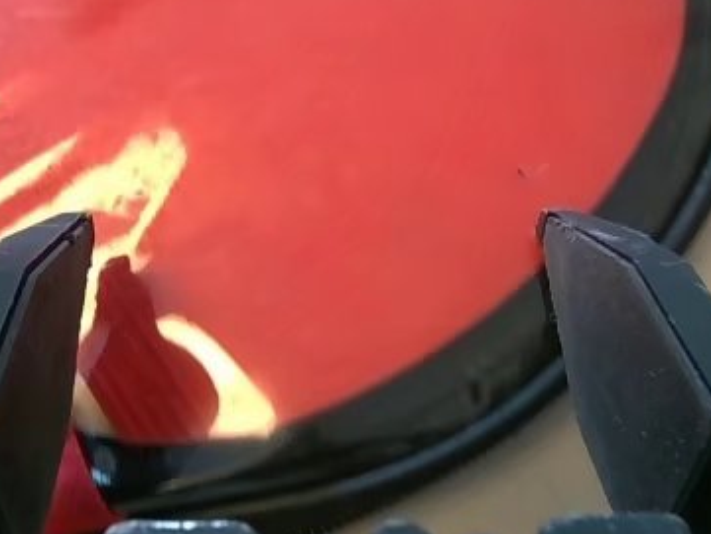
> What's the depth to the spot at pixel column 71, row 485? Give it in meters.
0.118 m
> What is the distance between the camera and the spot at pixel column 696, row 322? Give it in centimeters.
9.4 cm
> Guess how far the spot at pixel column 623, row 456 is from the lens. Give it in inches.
4.0 in
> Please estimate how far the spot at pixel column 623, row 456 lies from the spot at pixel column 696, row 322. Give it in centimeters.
2.0 cm
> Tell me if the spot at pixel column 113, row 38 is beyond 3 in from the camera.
Yes
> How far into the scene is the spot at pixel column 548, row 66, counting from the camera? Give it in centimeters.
14.2 cm
